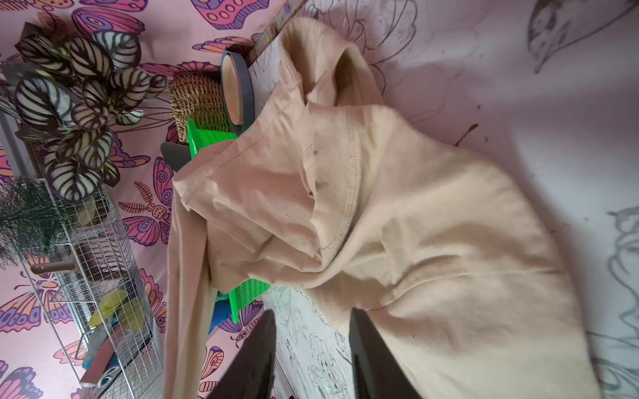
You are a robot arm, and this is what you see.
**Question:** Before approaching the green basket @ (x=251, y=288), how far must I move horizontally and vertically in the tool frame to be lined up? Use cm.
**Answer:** Move the gripper 13.1 centimetres to the left and 27.8 centimetres down.

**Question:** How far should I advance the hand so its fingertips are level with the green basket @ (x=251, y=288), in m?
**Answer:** 0.270 metres.

